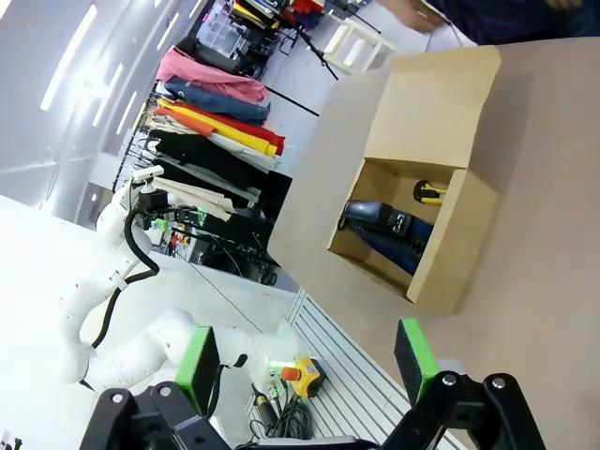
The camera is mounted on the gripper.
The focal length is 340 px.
Looking through the camera, the spot at pixel (175, 65) is about one hundred seventy-seven centimetres away.
Between the spot at pixel (127, 261) and the spot at pixel (98, 15), the more distant from the lens is the spot at pixel (98, 15).
When the spot at pixel (127, 371) and the spot at pixel (235, 235) are compared by camera distance, the farther is the spot at pixel (235, 235).
The spot at pixel (175, 65) and the spot at pixel (127, 371) sit about one hundred seventy-three centimetres from each other.
